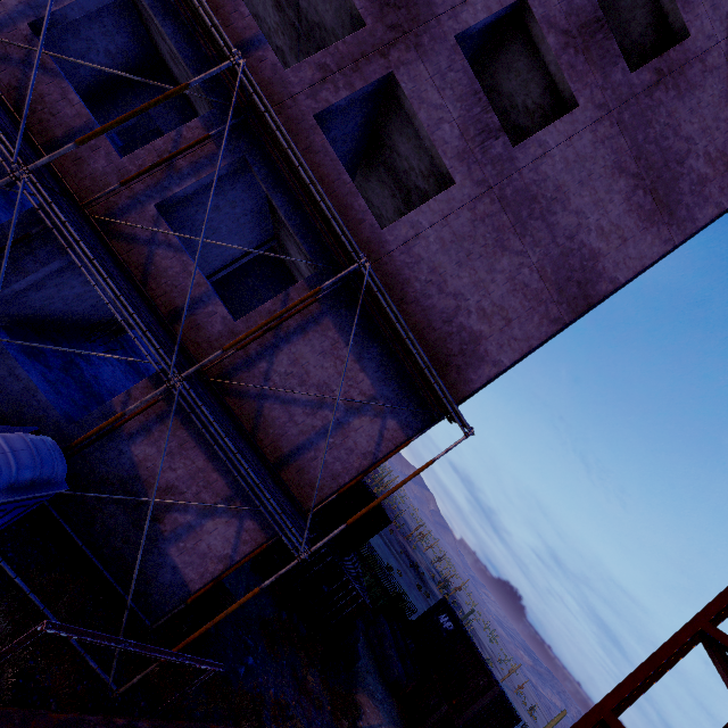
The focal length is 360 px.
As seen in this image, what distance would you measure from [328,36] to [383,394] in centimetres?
1072

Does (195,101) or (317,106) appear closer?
(317,106)

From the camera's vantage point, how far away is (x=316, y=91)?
26.8 ft

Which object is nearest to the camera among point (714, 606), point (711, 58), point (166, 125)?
point (711, 58)

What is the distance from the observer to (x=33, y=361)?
9484mm

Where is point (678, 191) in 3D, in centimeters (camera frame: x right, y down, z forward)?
(863, -473, 998)

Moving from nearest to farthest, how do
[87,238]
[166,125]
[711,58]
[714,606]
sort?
[87,238] < [711,58] < [714,606] < [166,125]

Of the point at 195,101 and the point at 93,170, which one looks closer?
the point at 93,170

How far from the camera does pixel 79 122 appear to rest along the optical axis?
7.38m

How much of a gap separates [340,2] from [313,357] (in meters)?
9.24

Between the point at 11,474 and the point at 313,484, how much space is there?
5295mm

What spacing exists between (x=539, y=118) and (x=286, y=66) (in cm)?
1020

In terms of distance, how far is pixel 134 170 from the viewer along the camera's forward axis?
7602 mm

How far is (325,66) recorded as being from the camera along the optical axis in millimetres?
8180

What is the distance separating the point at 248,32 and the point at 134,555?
11631mm

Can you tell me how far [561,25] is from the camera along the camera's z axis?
30.0 ft

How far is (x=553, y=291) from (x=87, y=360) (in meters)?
14.2

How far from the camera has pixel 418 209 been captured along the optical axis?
8.71 metres

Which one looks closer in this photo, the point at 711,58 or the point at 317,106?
the point at 317,106

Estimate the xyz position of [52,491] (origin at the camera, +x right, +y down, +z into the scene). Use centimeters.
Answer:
(-462, 190, 540)

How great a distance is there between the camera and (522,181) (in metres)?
9.16

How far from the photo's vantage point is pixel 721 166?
10.2 meters

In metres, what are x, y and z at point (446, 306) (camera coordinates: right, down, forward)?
(2.03, -1.41, 8.95)
